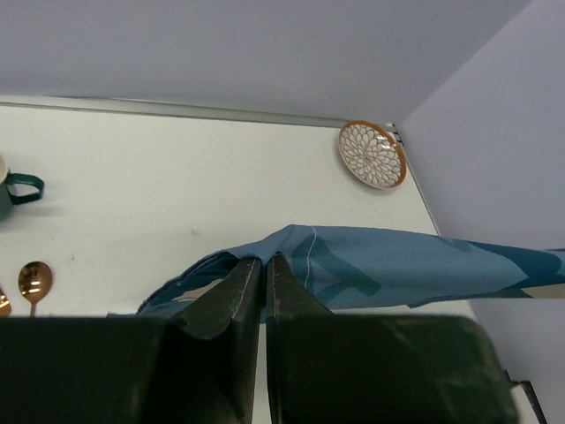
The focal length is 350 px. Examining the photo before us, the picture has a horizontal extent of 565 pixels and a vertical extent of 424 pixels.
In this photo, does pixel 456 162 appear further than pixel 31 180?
Yes

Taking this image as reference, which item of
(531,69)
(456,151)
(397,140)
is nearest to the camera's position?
(531,69)

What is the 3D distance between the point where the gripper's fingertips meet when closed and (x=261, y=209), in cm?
54.9

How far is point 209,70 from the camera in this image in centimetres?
66.9

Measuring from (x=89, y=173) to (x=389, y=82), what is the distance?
69.7cm

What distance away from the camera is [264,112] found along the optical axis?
2.693ft

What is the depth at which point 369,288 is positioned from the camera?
174mm

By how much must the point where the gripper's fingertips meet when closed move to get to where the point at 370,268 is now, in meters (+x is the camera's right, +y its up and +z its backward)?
(0.051, -0.009, -0.022)

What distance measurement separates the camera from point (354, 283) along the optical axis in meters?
0.171

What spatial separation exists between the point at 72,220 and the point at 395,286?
0.535 meters

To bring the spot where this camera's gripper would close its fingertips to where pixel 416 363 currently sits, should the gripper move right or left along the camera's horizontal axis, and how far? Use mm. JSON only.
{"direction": "right", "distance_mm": 18}

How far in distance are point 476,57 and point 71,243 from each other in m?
0.946

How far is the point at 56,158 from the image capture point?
1.885 feet

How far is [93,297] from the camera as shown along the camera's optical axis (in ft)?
1.669

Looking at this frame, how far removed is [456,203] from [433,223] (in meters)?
0.077

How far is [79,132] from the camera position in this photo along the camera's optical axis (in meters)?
0.612

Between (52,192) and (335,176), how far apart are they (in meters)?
0.572

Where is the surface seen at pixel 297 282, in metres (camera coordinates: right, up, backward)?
(0.005, -0.019, -0.104)

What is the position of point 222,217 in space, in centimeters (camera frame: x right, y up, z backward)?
(-10.6, -0.1, -65.3)

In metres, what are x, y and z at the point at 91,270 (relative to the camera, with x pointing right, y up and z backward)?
(-0.287, -0.081, -0.523)

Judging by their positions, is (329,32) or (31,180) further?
(329,32)

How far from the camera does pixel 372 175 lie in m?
0.870

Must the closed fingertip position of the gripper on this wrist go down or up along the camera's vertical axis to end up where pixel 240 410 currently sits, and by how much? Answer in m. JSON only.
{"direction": "down", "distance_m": 0.029}

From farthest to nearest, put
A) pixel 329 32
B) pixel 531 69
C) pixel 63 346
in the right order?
pixel 531 69
pixel 329 32
pixel 63 346

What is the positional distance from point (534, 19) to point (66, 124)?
3.107 feet

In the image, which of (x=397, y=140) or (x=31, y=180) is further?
(x=397, y=140)

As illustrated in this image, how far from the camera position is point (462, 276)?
18.2cm
